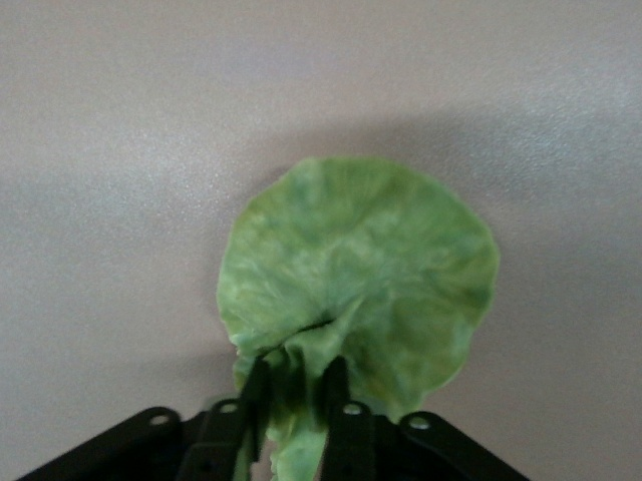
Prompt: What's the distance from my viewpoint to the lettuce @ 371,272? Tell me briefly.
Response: That's 5.4 in.

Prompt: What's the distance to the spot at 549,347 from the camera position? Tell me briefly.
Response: The camera is 6.3 in from the spot at 549,347.

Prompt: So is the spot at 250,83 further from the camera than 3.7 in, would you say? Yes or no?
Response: yes

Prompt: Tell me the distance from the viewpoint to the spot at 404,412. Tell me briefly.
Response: Depth: 5.6 in.

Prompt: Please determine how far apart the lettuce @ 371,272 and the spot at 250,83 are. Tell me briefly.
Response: About 3.2 in apart.

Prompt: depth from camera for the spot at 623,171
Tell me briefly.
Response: Estimated at 5.7 in.

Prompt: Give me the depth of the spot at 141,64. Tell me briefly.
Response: Roughly 5.5 in.

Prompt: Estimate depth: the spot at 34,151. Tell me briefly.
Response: Depth: 5.7 in.

